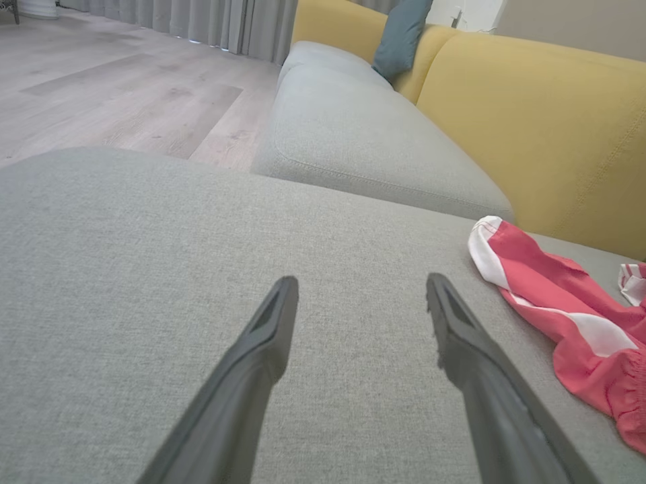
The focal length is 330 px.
1. is the camera less than 5 ft away from the point at 140,23
No
2. is the camera less than 20 ft away from the point at 180,45
Yes
3. is the camera less than 2 ft away from the point at 29,195
Yes
4. is the camera less than 4.6 ft away from the point at 112,42
No
